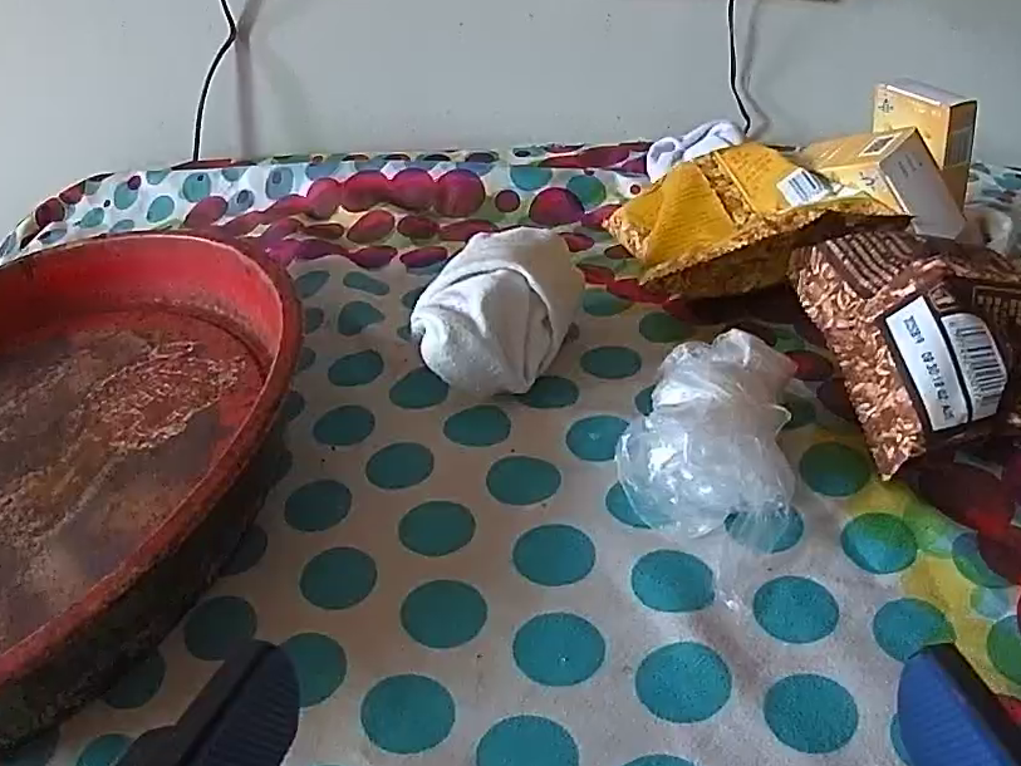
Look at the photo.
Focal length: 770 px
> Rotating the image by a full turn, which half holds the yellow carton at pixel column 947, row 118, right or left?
right
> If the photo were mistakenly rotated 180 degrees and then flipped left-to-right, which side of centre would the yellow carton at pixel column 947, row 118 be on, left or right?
right
